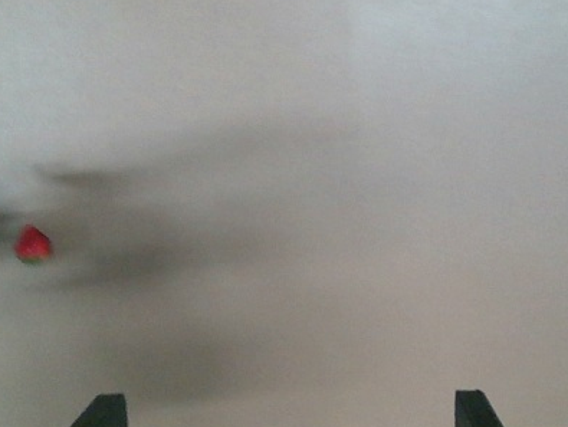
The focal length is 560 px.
please estimate depth for the surface at 509,141
[centimeters] Use a full sentence.
The distance between the lens and the surface at 509,141 is 52.0 cm.
What is the distance between the camera and the surface at 69,400? [centimeters] Use a full sentence.
The surface at 69,400 appears at a camera distance of 65.3 cm.
What's the depth of the surface at 177,84 in this frame? [centimeters] Use a full sentence.
The distance from the camera to the surface at 177,84 is 54.5 cm.
Estimate how far from the lens the surface at 434,403 is. [centimeters] Use a full sentence.
Measured from the camera, the surface at 434,403 is 60.2 cm away.
Can you see whether the surface at 552,176 or the surface at 88,315 is farther from the camera? Use a full sentence.
Of the surface at 552,176 and the surface at 88,315, the camera is farther from the surface at 88,315.
Tell me the distance from the viewpoint to the surface at 296,127. [centimeters] Use a full sentence.
Seen from the camera, the surface at 296,127 lies at a depth of 54.1 cm.
